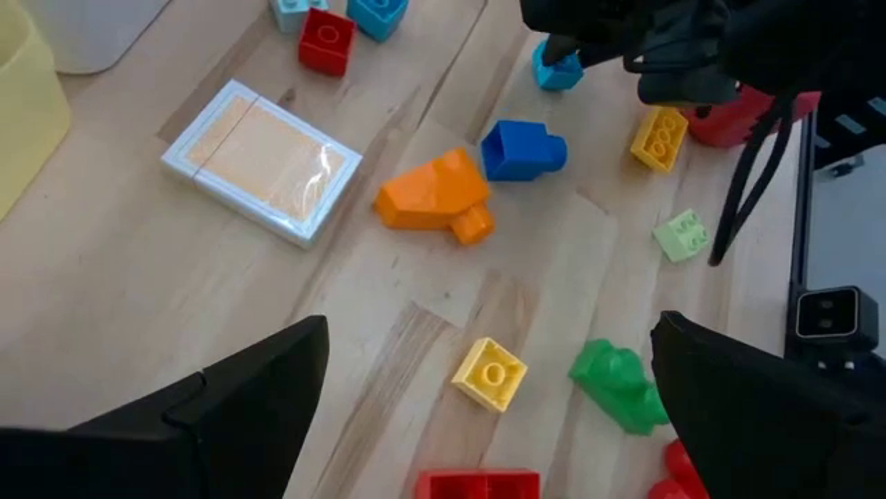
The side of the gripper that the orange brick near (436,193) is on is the left.
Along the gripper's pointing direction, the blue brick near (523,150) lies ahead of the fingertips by 22.0 cm.
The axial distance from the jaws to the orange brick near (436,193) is 17.8 cm.
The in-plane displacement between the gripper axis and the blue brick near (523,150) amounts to 4.2 cm to the right and 1.7 cm up.
